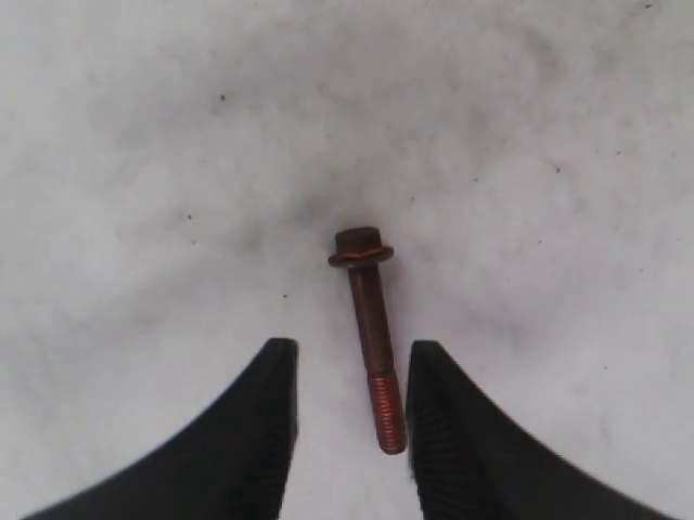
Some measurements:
Question: What is the true 3D distance from pixel (580, 82) to pixel (319, 152)?
Answer: Close to 3.7 inches.

Question: how far away is pixel (326, 213) from the camera in this shot
Answer: Maybe 6.9 inches.

Question: Between pixel (273, 392) and pixel (667, 56), which is nearer the lens?
Answer: Closer: pixel (273, 392)

